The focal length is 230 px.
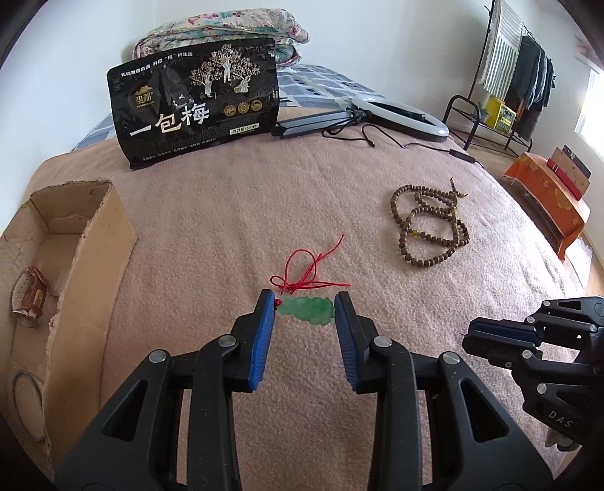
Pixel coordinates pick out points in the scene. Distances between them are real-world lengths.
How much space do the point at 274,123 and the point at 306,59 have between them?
127.9cm

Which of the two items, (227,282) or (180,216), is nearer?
(227,282)

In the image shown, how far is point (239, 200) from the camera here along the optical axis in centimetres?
22.1

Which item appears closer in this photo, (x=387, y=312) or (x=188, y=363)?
(x=188, y=363)

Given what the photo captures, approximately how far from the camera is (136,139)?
0.729 ft

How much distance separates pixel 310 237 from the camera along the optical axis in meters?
0.20

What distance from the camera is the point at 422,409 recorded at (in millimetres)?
107

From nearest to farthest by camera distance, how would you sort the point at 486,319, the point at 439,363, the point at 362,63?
the point at 439,363
the point at 486,319
the point at 362,63

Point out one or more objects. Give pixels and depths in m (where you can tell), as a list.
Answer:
- open cardboard box (91, 242)
- green jade pendant (308, 311): 0.118 m
- red cord (306, 269)
- black snack bag (196, 102): 0.247 m

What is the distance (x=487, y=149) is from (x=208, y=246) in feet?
8.01

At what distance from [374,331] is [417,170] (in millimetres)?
299

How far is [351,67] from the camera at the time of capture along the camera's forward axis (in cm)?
126.9

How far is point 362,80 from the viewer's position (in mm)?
1364

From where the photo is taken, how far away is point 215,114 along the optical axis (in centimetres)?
26.8

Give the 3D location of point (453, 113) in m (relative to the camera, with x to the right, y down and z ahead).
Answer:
(1.394, -1.150, 1.599)

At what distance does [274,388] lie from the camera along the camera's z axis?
0.381 ft

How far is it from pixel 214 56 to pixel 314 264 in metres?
0.28

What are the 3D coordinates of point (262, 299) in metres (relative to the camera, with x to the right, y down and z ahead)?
(-0.020, 0.030, 0.109)
